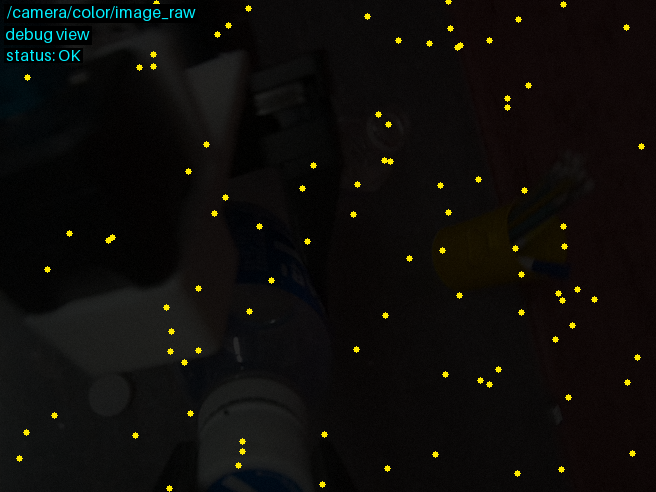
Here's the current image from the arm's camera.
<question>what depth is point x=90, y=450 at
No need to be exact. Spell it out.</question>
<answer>two hundred ninety-seven millimetres</answer>
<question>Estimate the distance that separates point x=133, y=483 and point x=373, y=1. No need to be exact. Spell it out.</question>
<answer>seven hundred eleven millimetres</answer>
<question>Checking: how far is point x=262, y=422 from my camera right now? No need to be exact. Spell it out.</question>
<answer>eighty-four millimetres</answer>
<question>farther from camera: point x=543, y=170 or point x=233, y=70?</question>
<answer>point x=543, y=170</answer>
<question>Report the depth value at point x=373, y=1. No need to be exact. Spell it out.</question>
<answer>six hundred twenty-eight millimetres</answer>
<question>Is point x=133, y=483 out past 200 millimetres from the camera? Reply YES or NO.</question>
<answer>YES</answer>
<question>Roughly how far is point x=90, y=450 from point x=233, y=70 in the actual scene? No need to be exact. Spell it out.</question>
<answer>three hundred sixty millimetres</answer>
